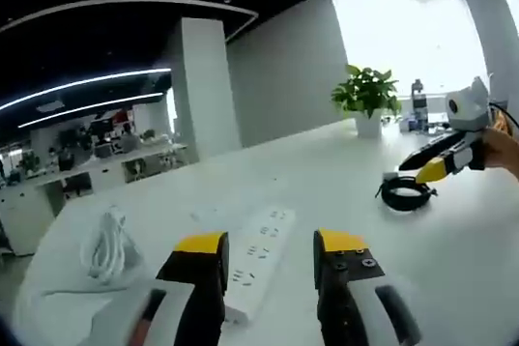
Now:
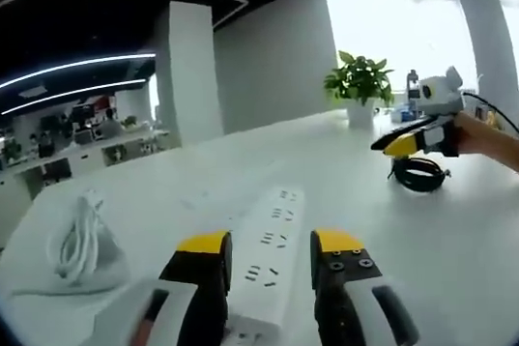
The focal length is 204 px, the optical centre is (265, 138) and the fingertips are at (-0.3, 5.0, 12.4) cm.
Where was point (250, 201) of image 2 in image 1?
[252, 216]
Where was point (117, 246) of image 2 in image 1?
[137, 253]
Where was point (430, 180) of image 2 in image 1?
[416, 199]
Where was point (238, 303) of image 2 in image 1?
[235, 305]
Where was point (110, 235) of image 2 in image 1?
[132, 243]
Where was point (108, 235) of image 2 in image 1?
[130, 243]
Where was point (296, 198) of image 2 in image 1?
[285, 217]
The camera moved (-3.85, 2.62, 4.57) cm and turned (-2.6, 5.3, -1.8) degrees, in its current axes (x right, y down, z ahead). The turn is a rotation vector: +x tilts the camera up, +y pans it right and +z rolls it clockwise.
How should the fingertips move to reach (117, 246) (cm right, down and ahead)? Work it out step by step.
Same point in image 1: (137, 253)
Lens distortion: too large to triangulate
Estimated depth ≈ 16.8 cm
Right of the camera ≈ -17.5 cm
Down from the camera ≈ 12.9 cm
Offset = (right, down, depth) − fingertips = (-17.5, 12.9, 16.8) − (-0.3, 5.0, 12.4) = (-17.2, 7.9, 4.4) cm
Between the fingers? no
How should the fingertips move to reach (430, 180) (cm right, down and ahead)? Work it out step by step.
Same point in image 1: (416, 199)
Lens distortion: too large to triangulate
Estimated depth ≈ 22.3 cm
Right of the camera ≈ 24.3 cm
Down from the camera ≈ 6.2 cm
Offset = (right, down, depth) − fingertips = (24.3, 6.2, 22.3) − (-0.3, 5.0, 12.4) = (24.6, 1.2, 9.9) cm
Between the fingers? no
